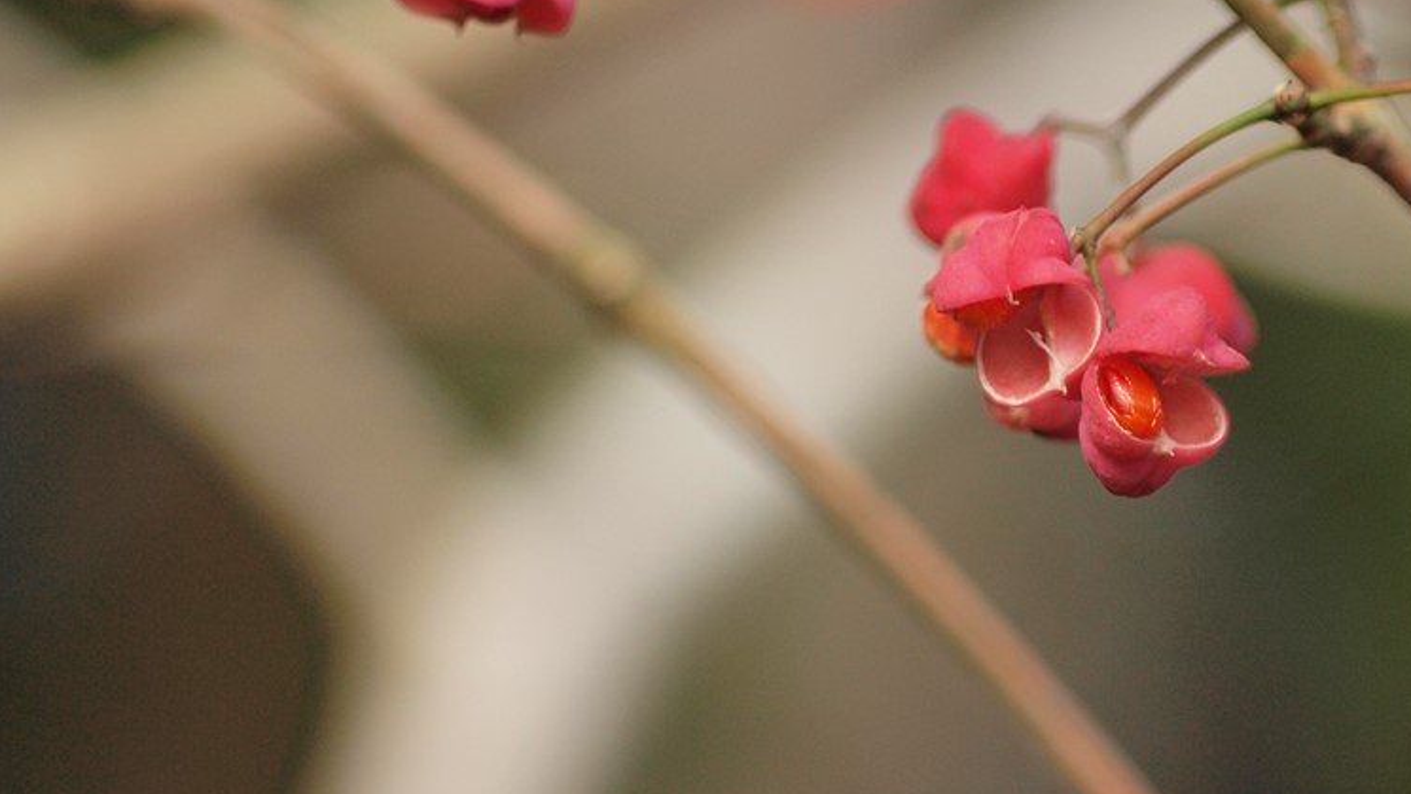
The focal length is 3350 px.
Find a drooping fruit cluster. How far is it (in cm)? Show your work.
Position in the image: (1074, 313)
Endpoints: (925, 167), (1211, 453)
Size in pixels = √((1211 - 925)² + (453 - 167)²) = 404 px
Actual size ≈ 2.6 cm
Distance from the camera = focal length · actual size / size in pixels = 3350 · 2.6 / 404 = 21.6 cm
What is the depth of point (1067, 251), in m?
0.22
